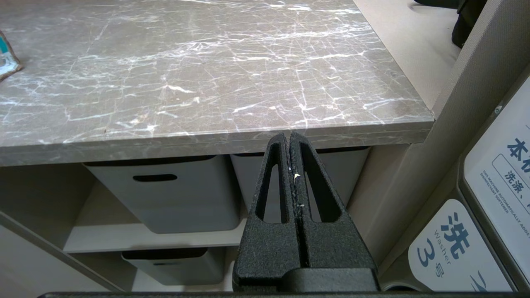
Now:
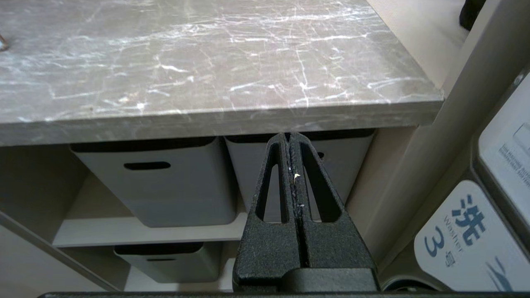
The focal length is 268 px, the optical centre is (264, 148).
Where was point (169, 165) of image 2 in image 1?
[175, 177]
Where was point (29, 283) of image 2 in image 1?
[40, 287]
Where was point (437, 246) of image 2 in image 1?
[428, 257]
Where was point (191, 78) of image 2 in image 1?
[197, 99]
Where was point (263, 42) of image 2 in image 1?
[264, 61]
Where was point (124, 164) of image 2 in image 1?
[133, 177]
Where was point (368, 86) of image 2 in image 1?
[364, 107]
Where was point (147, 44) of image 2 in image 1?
[154, 64]
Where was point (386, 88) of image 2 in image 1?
[380, 109]
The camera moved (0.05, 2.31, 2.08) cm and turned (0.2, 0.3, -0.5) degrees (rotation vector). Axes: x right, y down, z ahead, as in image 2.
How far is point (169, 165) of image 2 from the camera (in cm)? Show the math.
Same point in image 1: (175, 177)
Lens distortion: small
Corrected for the turn = (175, 177) rotated by (-0.2, -0.3, 0.5) degrees = (173, 177)
Parallax in y = 177 − 165 = 12 px
Pixels from centre = 177 − 148 = 29 px
Depth = (focal length × move down − pixels from centre × move ahead) / parallax = (268 × 2.31 − 29 × 2.08) / 12 = (619.08 − 60.32) / 12 = 558.76 / 12 = 46.6 cm
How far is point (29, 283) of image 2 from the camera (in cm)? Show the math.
Same point in image 1: (40, 287)
Lens distortion: small
Corrected for the turn = (40, 287) rotated by (-0.2, -0.3, 0.5) degrees = (36, 287)
Parallax in x = 36 − 29 = 7 px, too small to triangulate
Depth by eye ≈ 77.0 cm
